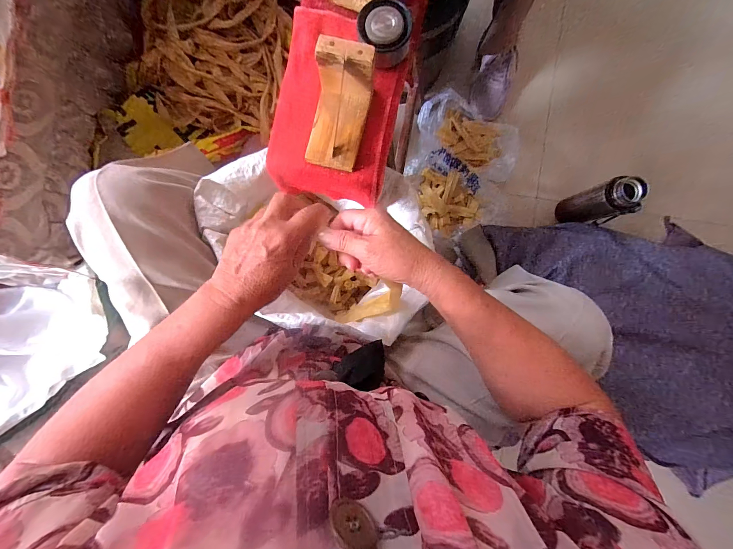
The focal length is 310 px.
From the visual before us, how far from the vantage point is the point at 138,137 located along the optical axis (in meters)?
0.777

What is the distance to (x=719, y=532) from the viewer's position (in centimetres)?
110.5

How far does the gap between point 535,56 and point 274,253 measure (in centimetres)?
100.5

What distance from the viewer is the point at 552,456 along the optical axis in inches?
10.18

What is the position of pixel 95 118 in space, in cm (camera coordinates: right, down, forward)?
(-63.3, -36.5, 72.2)

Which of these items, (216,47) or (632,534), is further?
(216,47)

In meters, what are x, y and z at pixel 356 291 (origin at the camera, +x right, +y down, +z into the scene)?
(-0.020, 0.036, 0.647)

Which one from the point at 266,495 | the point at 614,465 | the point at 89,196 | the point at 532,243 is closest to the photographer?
the point at 266,495

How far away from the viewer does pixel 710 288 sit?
0.623 m

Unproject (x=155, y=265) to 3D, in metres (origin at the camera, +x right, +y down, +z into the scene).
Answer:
(-0.258, -0.011, 0.377)

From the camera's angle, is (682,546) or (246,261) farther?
(246,261)

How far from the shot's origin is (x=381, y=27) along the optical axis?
13.71 inches

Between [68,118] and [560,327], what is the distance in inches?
38.21

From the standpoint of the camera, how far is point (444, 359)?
41.2 centimetres

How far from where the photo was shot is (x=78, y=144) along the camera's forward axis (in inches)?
27.09

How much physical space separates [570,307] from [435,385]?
18.4 cm

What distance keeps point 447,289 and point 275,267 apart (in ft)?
0.551

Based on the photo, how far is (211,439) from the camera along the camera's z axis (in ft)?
0.664

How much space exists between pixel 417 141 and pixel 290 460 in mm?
748

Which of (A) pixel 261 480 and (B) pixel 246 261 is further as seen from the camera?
(B) pixel 246 261

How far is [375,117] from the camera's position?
0.387 meters

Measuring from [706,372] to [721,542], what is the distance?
1.098 metres

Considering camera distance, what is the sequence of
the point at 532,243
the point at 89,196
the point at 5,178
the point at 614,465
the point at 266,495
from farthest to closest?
the point at 532,243 → the point at 5,178 → the point at 89,196 → the point at 614,465 → the point at 266,495
